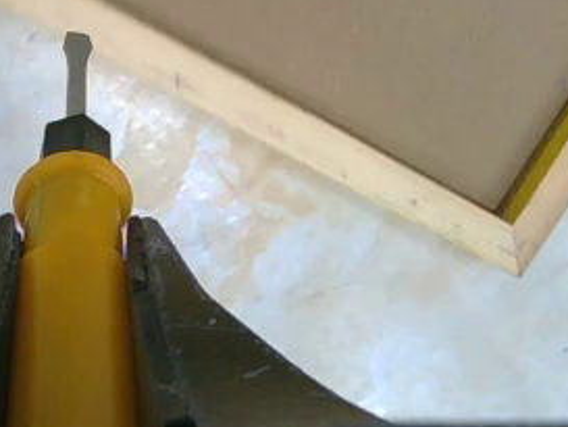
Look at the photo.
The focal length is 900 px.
Input: Next, the distance between the point at (365,361) and the point at (350,384). Measure in inches.
Output: About 0.4 inches
Input: Next, the distance between the point at (329,5) and the point at (256,388). Measure in inches.
Output: About 8.7 inches
Input: Next, the distance between the point at (57,82) and the point at (13,80). Measure in inches.
Output: About 0.5 inches
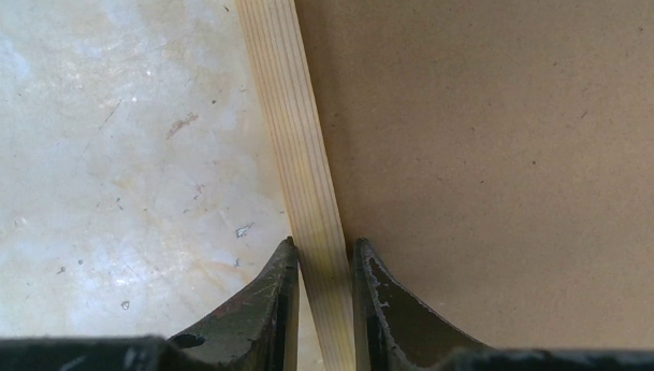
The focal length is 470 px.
Input: Next, the distance between the point at (145,152) and the point at (476,189). Measure in inches.
Output: About 4.1 inches
Input: Next, the distance between the point at (57,73) and the point at (407,83). Measure in inches.
Output: About 4.0 inches
Input: Next, the distance between the point at (314,76) and the point at (560,55). Measure in inches.
Output: About 3.0 inches
